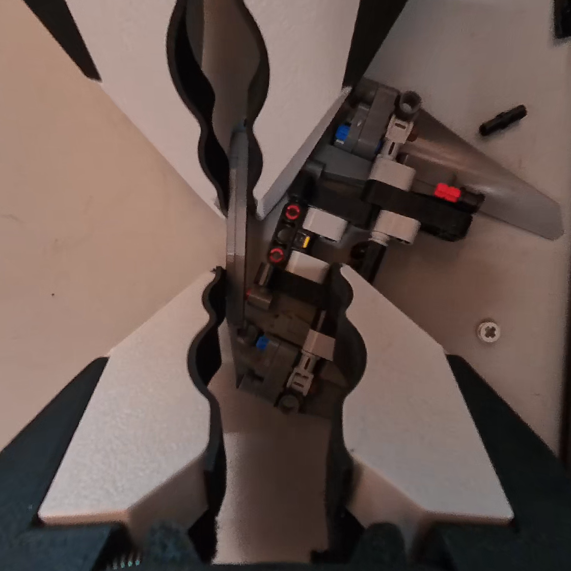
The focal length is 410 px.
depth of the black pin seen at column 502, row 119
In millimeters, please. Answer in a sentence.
It's about 158 mm away.
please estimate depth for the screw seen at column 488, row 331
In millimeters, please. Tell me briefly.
Maybe 161 mm.
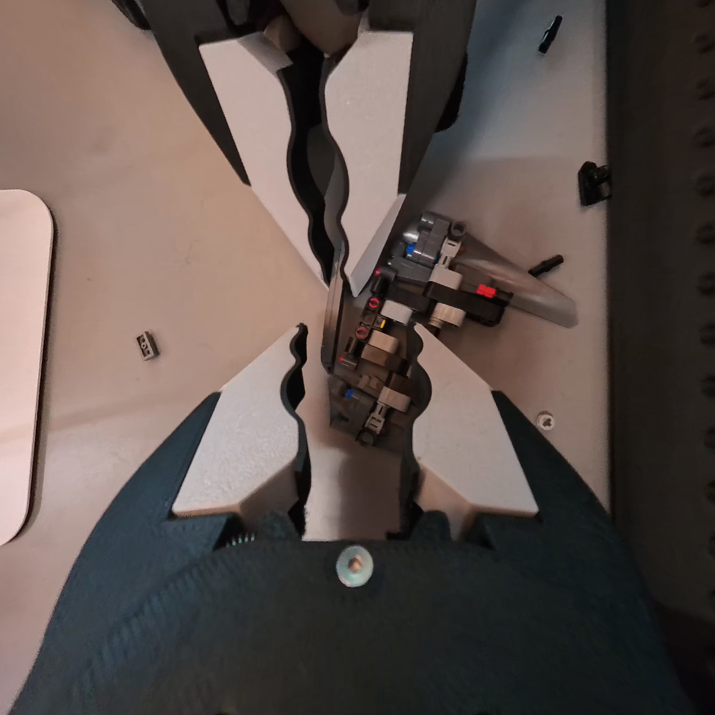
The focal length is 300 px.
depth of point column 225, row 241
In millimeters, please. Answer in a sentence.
It's about 180 mm away.
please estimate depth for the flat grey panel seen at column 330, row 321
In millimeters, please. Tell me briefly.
Maybe 155 mm.
